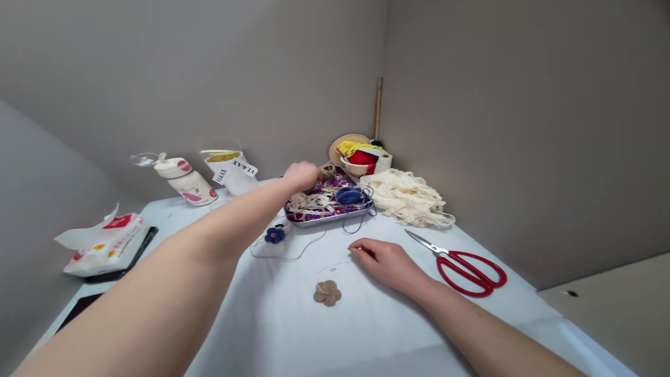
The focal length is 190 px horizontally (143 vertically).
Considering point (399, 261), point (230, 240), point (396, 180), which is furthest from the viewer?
point (396, 180)

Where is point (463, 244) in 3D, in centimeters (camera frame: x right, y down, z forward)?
(23.9, 14.3, 37.9)

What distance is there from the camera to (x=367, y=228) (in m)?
0.424

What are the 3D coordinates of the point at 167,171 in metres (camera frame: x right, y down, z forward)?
(-0.412, -0.056, 0.431)

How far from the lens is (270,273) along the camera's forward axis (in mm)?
332

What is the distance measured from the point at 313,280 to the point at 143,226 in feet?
1.492

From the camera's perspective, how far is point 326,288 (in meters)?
0.301

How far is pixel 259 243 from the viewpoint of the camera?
395mm

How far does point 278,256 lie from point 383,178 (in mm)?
338

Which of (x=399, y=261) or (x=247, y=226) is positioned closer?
(x=247, y=226)

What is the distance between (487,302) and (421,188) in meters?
0.263

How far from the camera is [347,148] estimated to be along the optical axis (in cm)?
58.7

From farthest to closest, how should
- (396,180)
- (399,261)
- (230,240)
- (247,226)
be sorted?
1. (396,180)
2. (399,261)
3. (247,226)
4. (230,240)

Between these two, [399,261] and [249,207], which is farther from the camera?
[399,261]

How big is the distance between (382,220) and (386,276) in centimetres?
18.7

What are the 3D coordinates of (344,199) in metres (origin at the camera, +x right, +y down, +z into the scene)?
(0.019, 0.034, 0.446)

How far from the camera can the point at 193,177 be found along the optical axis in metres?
0.480

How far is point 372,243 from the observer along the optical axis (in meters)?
0.316

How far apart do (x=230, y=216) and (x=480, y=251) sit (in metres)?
0.428

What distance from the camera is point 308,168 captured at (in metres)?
0.427

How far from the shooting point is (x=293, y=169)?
421 mm

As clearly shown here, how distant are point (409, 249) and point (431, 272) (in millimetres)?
58
